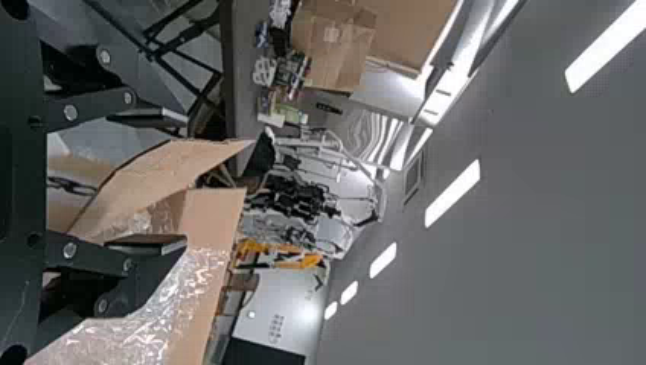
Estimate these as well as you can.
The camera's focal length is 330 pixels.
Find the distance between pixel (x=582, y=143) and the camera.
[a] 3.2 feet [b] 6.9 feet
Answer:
[b]
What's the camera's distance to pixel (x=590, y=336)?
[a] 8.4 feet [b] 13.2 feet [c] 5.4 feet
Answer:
[c]
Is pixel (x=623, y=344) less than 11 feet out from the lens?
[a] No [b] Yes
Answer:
[b]
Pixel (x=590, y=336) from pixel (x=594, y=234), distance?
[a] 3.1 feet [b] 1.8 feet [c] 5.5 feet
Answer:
[b]
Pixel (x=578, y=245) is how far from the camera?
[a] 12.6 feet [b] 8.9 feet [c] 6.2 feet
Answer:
[c]
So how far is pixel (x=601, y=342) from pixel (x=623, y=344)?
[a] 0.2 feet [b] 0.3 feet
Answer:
[b]
